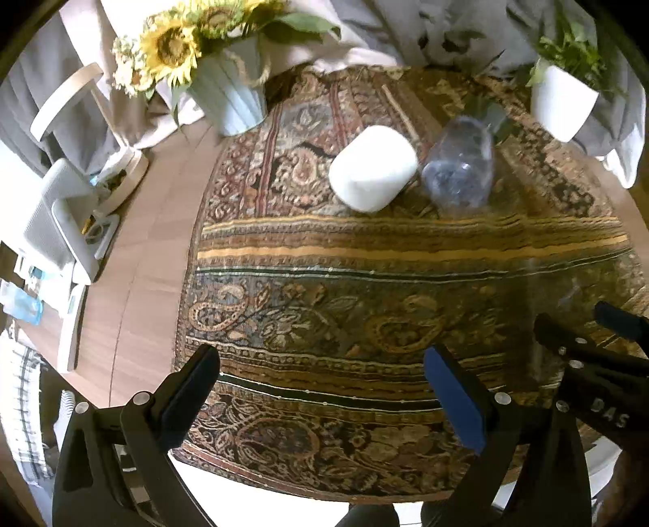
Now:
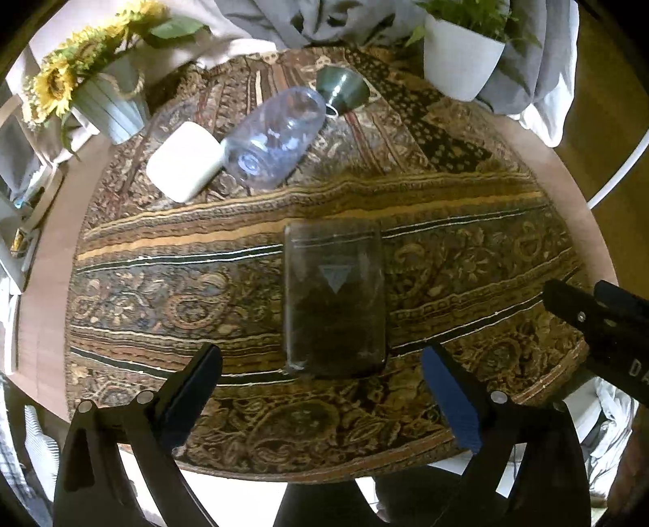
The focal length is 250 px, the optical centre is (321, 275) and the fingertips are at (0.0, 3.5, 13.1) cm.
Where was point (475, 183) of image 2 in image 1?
[591, 228]
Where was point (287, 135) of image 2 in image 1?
[483, 164]
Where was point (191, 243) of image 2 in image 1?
[388, 259]
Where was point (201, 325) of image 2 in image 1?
[413, 349]
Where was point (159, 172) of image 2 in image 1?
[343, 174]
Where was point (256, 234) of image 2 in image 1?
[460, 260]
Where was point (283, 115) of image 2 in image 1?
[472, 143]
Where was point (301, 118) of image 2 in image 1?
[487, 150]
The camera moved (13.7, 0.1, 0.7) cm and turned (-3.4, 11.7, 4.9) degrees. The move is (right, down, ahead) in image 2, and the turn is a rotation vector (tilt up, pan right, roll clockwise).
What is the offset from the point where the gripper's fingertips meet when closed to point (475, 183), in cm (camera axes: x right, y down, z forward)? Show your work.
Same point in image 1: (591, 228)
Lens distortion: too large to triangulate
Depth by eye ~ 23.7 cm
Right of the camera ~ 17.9 cm
Down from the camera ~ -10.7 cm
From the fingertips = (right, down, depth) - fingertips = (17.9, -10.7, 23.7) - (0.0, 3.5, 13.1) = (17.9, -14.2, 10.6) cm
Between the fingers? no
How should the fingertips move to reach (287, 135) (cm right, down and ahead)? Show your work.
Same point in image 1: (483, 164)
Lens distortion: too large to triangulate
Depth by eye ~ 19.7 cm
Right of the camera ~ -3.0 cm
Down from the camera ~ -12.5 cm
From the fingertips = (right, down, depth) - fingertips = (-3.0, -12.5, 19.7) - (0.0, 3.5, 13.1) = (-3.0, -16.0, 6.6) cm
Between the fingers? no
